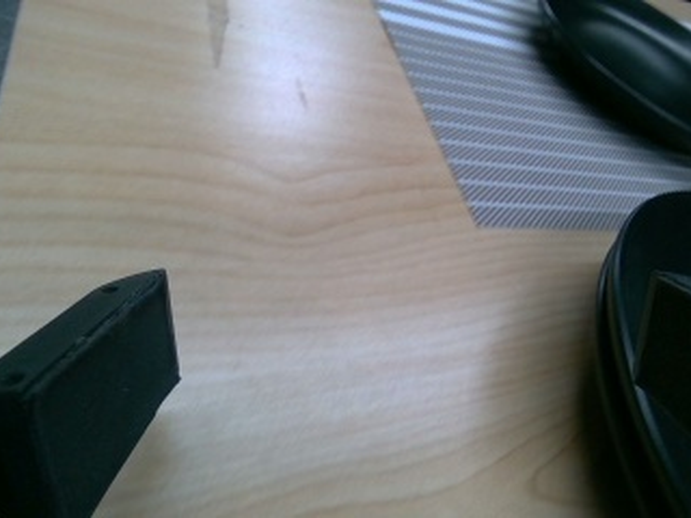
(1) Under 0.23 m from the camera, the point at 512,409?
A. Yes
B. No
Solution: A
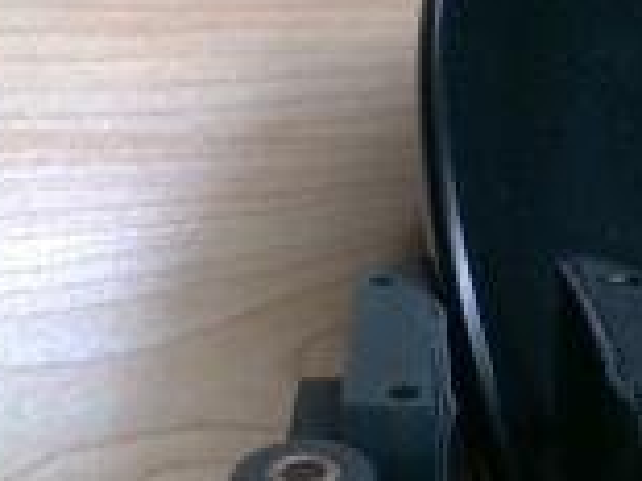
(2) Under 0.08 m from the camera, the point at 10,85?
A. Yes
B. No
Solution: B
